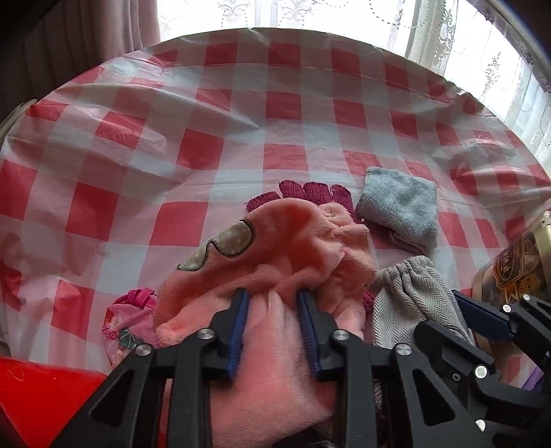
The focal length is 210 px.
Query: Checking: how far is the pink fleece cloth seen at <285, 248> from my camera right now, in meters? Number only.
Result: 0.127
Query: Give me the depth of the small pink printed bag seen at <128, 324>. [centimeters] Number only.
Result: 12.7
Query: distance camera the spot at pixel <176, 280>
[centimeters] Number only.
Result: 11.7
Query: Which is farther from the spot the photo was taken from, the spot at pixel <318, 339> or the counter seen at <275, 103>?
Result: counter seen at <275, 103>
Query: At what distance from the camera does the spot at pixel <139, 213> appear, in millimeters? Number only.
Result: 204
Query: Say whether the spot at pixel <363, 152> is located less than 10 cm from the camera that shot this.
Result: no
